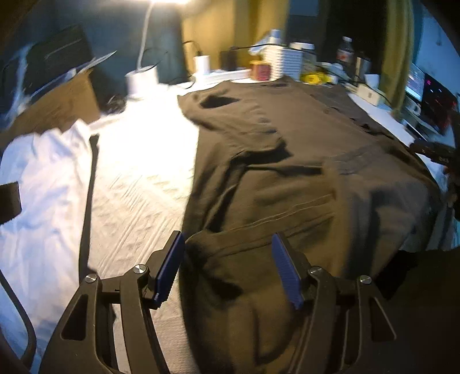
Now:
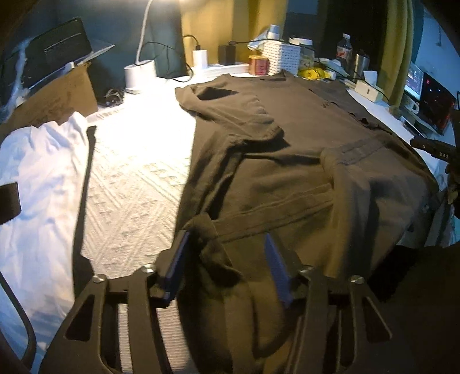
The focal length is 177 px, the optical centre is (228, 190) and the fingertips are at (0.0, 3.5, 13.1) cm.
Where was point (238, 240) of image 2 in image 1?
[240, 253]
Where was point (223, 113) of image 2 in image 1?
[225, 122]
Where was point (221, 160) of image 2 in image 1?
[223, 172]
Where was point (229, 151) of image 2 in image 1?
[232, 163]
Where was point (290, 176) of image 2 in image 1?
[292, 188]
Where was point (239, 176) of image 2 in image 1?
[242, 188]
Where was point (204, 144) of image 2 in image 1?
[207, 156]
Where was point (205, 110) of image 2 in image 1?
[207, 119]
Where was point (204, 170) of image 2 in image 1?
[207, 183]
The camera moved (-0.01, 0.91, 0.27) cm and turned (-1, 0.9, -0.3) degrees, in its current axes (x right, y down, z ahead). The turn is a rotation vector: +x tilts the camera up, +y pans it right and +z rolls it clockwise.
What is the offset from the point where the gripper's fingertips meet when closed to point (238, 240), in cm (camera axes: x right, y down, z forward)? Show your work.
Match in image 1: (240, 253)
Lens distortion: small
With the camera's turn undone = (240, 253) rotated by (1, -0.9, 0.3) degrees = (237, 250)
Shift in y = 250 - 240 = 10 px
Pixels from centre = 250 - 190 = 60 px
Depth = (focal length · move down - pixels from centre · move ahead) / shift = (177 · 0.91 - 60 · 0.27) / 10 = (161.07 - 16.2) / 10 = 144.87 / 10 = 14.5 cm
Right of the camera = (x - centre x) · depth / focal length = (238 - 228) · 14.5 / 177 = 0.8 cm
Down from the camera = (y - centre y) · depth / focal length = (240 - 190) · 14.5 / 177 = 4.1 cm
From the fingertips = (right, down, depth) - fingertips = (0.8, 4.1, 14.5) - (0.0, 3.5, 13.1) = (0.8, 0.6, 1.4) cm
Would the fingertips close on that exact spot? maybe
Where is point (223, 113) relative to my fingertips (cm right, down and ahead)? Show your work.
Match in image 1: (225, 122)
Lens distortion: small
With the camera's turn undone = (225, 122) rotated by (1, -0.9, 0.3) degrees = (223, 118)
Shift in y = 118 - 113 = 5 px, too small to triangulate
Depth ≈ 24.9 cm
Right of the camera ≈ -0.7 cm
Down from the camera ≈ -11.6 cm
From the fingertips = (right, down, depth) - fingertips = (-0.7, -11.6, 24.9) - (0.0, 3.5, 13.1) = (-0.7, -15.1, 11.8) cm
Would the fingertips close on that exact spot? no
